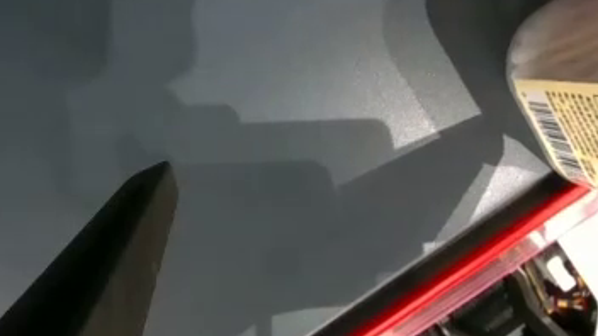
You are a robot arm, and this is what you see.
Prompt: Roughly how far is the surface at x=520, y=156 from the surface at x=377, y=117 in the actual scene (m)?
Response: Just about 0.050m.

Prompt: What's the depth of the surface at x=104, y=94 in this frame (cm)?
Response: Approximately 16.9cm.

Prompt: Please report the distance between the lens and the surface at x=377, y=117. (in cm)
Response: 17.2cm from the camera.

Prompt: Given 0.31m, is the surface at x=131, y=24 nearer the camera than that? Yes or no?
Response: yes

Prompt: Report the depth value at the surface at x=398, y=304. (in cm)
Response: Roughly 17.6cm.

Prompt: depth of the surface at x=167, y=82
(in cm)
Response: The depth is 16.9cm.

